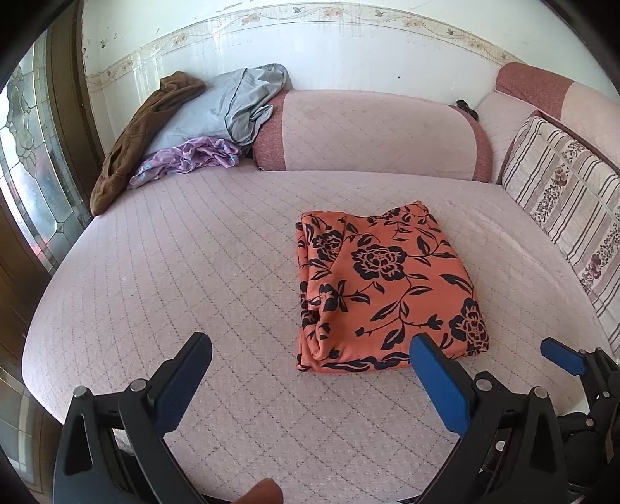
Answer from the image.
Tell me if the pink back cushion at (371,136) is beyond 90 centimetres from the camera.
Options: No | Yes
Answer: No
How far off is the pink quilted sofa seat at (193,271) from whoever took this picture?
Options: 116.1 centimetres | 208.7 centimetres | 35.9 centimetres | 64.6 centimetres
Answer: 35.9 centimetres
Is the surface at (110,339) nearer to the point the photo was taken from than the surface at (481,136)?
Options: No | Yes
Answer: Yes
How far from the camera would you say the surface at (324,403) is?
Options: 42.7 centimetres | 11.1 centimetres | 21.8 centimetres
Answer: 21.8 centimetres
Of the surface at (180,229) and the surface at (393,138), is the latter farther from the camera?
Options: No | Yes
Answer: Yes
